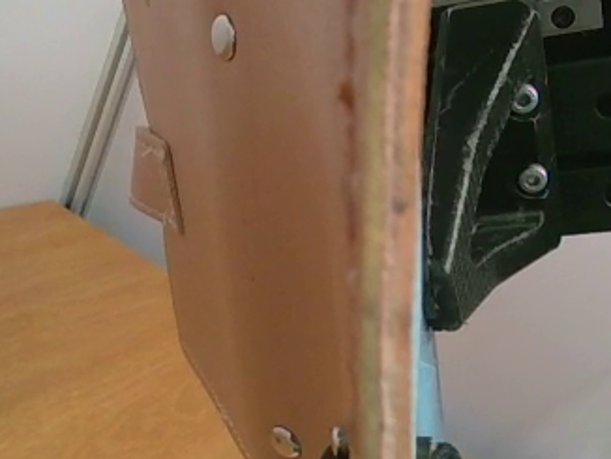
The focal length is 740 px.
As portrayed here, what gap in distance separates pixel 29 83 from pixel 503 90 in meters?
0.820

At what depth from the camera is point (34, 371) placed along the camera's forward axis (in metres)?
0.683

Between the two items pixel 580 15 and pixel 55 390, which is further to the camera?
pixel 55 390

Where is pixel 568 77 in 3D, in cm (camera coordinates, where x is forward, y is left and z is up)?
(18.2, -6.8, 3.9)

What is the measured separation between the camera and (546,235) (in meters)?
0.173

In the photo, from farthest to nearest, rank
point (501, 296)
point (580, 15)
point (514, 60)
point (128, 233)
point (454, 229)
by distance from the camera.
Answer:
1. point (128, 233)
2. point (501, 296)
3. point (580, 15)
4. point (514, 60)
5. point (454, 229)

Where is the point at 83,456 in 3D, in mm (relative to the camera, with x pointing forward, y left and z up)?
(612, 177, -182)

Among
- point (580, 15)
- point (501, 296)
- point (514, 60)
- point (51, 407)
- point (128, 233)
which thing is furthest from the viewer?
point (128, 233)

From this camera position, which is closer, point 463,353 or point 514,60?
point 514,60

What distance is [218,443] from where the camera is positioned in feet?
2.249

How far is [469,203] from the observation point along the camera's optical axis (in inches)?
5.32

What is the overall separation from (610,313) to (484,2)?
690 millimetres

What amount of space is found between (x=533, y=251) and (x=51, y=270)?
76.0 cm

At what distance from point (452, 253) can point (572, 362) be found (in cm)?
73.9

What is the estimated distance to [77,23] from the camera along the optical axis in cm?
88.7

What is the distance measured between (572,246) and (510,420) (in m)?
0.221

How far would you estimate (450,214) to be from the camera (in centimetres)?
13.1

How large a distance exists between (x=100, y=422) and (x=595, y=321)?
51.5cm

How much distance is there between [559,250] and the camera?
782mm

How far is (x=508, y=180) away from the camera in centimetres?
17.3

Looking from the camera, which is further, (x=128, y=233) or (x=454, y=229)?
(x=128, y=233)

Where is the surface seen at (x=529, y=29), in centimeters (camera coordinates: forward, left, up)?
(15.7, -4.9, 4.4)

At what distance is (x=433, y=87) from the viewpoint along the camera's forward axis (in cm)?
15.2
